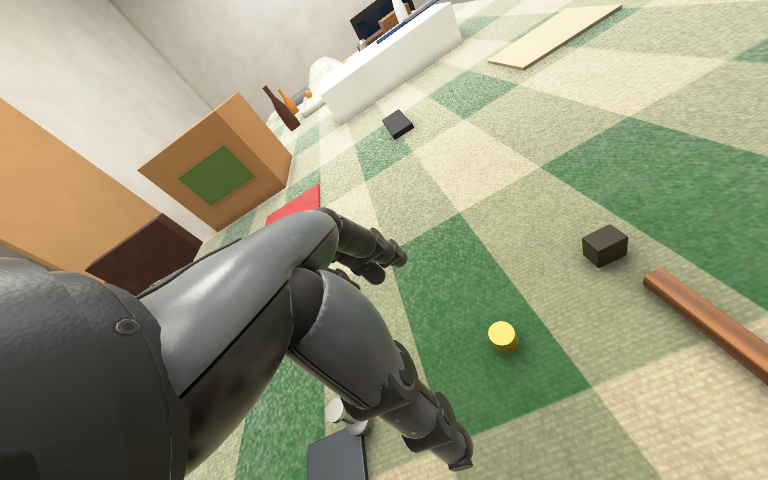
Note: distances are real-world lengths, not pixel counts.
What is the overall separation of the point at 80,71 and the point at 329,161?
3.634 meters

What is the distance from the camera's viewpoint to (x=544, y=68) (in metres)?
0.691

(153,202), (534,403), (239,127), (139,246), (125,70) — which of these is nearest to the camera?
(534,403)

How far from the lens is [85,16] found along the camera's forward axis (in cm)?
326.5

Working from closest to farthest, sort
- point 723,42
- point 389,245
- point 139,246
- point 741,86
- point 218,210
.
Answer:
point 389,245 < point 741,86 < point 723,42 < point 218,210 < point 139,246

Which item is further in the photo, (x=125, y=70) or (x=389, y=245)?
(x=125, y=70)

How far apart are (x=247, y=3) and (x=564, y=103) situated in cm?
530.0

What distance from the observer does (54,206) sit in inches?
73.64

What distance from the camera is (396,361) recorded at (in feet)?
0.328

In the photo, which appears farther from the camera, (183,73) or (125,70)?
(183,73)

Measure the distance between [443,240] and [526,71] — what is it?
1.873 feet

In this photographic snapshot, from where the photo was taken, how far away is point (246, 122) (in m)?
1.074

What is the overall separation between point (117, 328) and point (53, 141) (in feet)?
10.634

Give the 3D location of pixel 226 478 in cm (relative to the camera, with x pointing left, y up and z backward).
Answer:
(22.1, -33.5, -39.3)

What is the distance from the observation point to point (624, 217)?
351 millimetres

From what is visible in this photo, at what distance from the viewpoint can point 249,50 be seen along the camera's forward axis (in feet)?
14.467

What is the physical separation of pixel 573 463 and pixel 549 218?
28.8 centimetres

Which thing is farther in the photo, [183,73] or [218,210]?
[183,73]

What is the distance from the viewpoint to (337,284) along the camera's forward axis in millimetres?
90

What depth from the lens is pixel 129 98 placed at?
10.556 ft

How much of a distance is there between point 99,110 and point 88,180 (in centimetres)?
116.1

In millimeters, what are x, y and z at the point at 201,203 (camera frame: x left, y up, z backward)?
(700, 140, -1072)

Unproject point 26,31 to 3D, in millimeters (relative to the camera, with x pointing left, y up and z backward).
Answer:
(3216, 1875, -2514)
